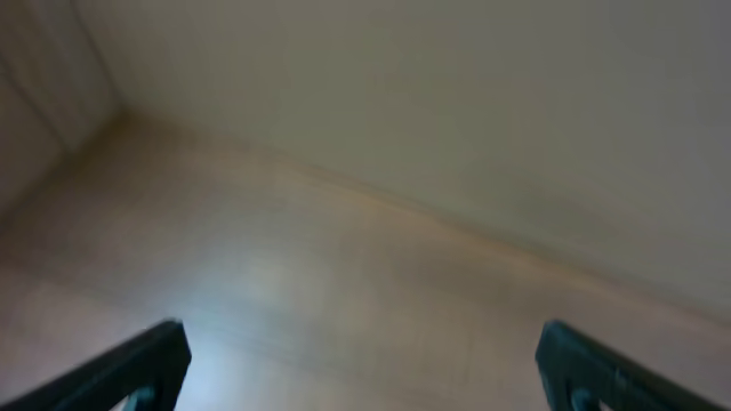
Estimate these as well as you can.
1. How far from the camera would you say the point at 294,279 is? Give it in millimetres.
462 millimetres.
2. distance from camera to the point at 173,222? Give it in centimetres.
49.1 centimetres.
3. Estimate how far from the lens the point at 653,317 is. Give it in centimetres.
47.0 centimetres.
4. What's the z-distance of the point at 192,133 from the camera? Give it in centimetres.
57.9 centimetres.
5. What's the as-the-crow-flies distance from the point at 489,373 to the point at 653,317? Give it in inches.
9.4 inches.
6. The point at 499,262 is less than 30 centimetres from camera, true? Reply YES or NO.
NO.
